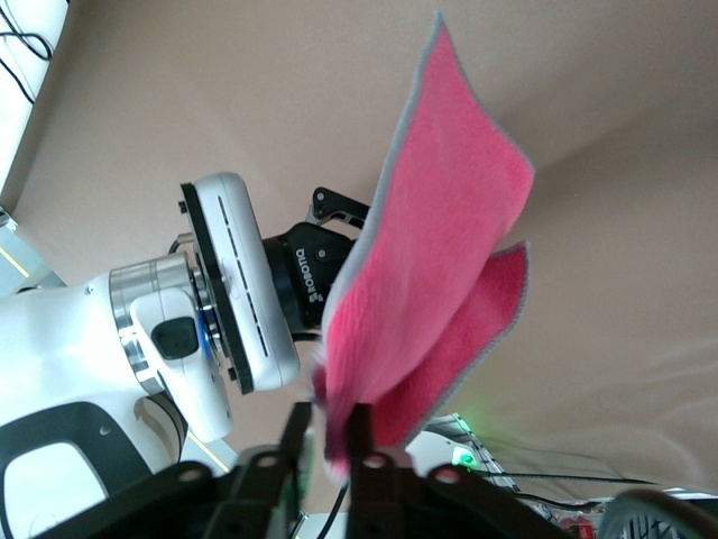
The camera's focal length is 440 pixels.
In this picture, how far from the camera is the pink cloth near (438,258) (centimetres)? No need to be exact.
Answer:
about 18 cm
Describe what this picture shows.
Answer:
A white robot arm with a black Robotiq gripper is next to a pink cloth with grey edges, which hangs above the black gripper fingers at the bottom of the view.
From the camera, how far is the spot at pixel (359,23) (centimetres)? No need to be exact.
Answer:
about 51 cm
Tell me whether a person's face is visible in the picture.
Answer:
No
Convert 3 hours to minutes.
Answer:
180 minutes
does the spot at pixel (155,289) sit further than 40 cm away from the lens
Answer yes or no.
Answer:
no
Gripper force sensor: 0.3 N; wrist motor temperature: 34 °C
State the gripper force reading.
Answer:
0.3 N
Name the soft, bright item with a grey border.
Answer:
A pink cloth
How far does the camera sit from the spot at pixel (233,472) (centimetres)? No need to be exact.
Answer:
about 12 cm
